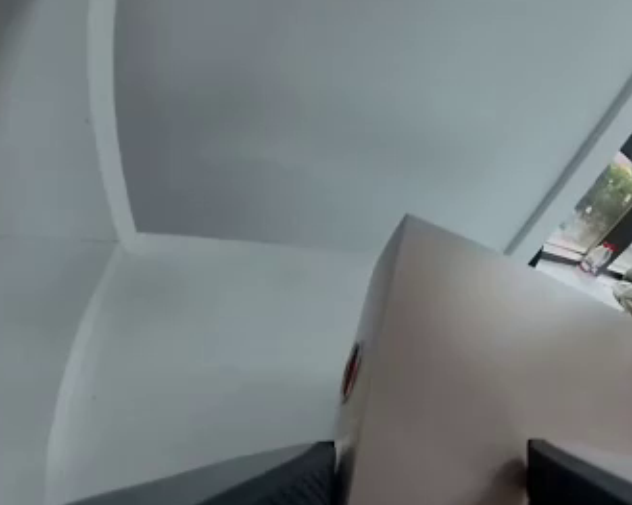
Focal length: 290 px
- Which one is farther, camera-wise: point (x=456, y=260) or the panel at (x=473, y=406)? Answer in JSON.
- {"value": "point (x=456, y=260)"}
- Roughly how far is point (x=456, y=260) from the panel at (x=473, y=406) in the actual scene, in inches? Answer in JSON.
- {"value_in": 2.3}
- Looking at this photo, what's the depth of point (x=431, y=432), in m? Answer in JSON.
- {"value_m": 0.076}
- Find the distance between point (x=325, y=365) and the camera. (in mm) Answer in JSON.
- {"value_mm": 260}
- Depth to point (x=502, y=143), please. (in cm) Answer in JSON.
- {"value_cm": 52.0}
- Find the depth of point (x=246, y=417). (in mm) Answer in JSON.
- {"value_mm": 219}
